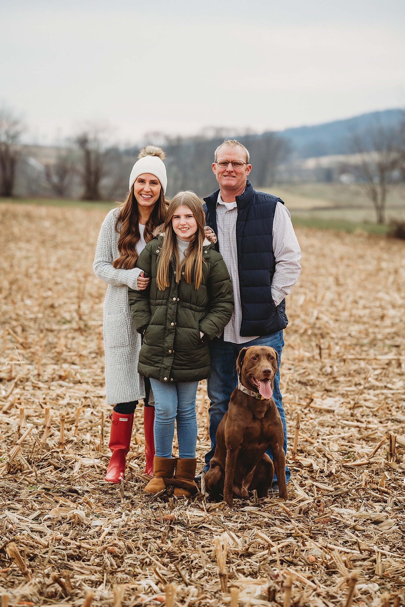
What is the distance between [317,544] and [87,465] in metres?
2.17

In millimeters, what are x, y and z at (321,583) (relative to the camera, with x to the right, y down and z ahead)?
(682, 1610, 3041)

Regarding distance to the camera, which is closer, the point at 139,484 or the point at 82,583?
the point at 82,583

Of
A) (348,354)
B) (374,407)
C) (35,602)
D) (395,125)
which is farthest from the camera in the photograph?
(395,125)

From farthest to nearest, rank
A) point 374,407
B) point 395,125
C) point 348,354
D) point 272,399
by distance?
point 395,125
point 348,354
point 374,407
point 272,399

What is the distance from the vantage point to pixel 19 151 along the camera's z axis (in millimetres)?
60094

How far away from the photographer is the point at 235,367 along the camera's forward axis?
432cm

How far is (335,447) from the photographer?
522 centimetres

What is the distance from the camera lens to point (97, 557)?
3.25 metres

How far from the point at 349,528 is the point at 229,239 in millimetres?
2282

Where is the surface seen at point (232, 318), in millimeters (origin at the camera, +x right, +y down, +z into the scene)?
(235, 116, 4180)

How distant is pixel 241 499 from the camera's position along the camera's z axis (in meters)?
4.09

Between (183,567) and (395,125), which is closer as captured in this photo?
(183,567)

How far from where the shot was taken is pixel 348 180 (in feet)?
262

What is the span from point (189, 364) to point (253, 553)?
53.3 inches

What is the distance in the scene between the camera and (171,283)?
156 inches

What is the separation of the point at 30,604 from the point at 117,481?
1584 millimetres

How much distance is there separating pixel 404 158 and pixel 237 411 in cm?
3301

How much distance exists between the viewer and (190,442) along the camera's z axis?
4.19 metres

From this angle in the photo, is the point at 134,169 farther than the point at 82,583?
Yes

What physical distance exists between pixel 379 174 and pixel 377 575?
4777cm

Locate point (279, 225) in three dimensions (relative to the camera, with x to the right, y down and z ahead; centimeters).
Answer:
(60, -61, 416)

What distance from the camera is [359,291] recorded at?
1367 centimetres
